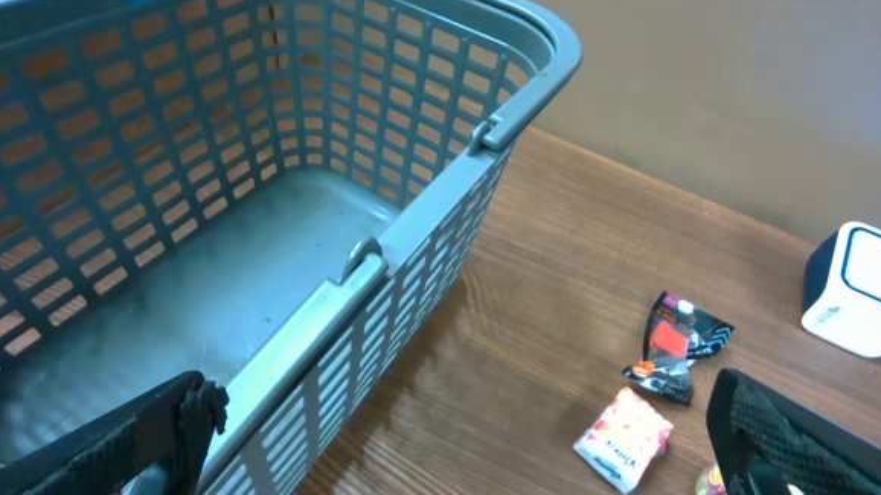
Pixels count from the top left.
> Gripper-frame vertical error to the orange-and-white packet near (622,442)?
It's 26.9 cm down in the gripper's frame.
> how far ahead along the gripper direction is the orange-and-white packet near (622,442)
Estimated 21.3 cm.
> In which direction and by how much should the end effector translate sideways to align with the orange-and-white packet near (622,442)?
13.2 cm right, approximately.
